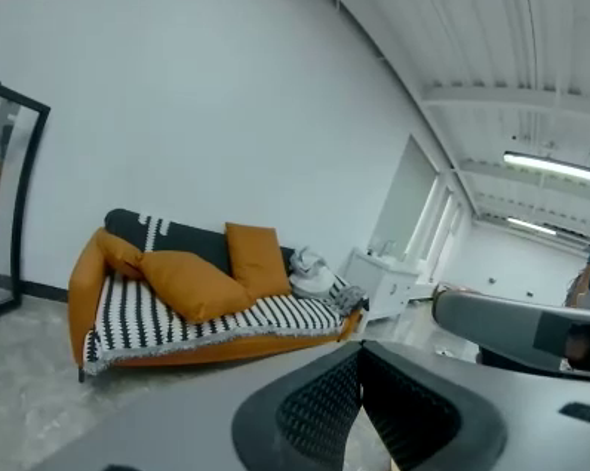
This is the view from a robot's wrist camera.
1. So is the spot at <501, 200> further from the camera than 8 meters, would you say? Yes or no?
No.
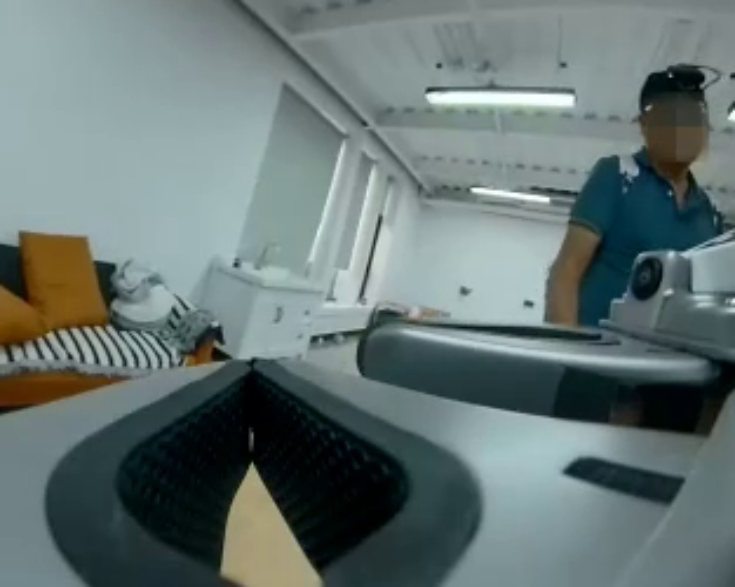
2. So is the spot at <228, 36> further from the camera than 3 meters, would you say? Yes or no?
No.
